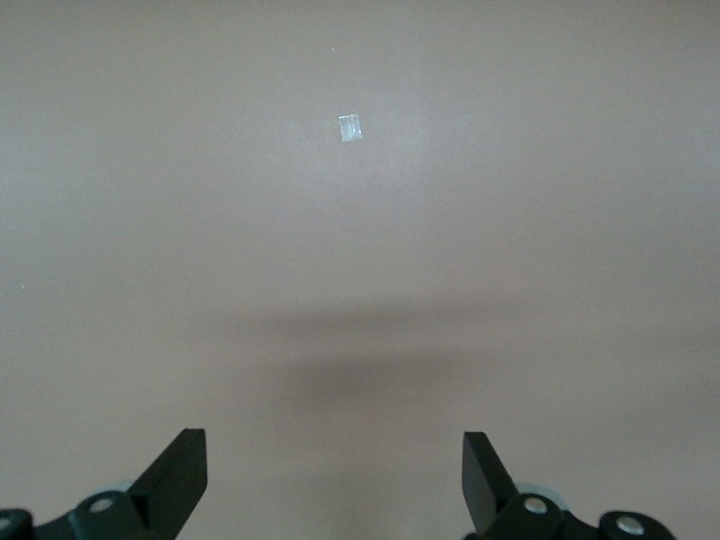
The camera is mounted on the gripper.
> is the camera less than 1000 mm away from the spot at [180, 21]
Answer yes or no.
Yes.
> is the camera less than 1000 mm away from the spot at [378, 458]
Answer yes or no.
Yes.
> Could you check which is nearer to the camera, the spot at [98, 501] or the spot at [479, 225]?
Depth-wise, of the spot at [98, 501] and the spot at [479, 225], the nearer is the spot at [98, 501].
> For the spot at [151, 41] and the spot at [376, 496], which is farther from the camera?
Of the spot at [151, 41] and the spot at [376, 496], the one farther from the camera is the spot at [376, 496].
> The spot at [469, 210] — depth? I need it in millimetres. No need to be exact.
Seen from the camera, the spot at [469, 210] lies at a depth of 546 mm.
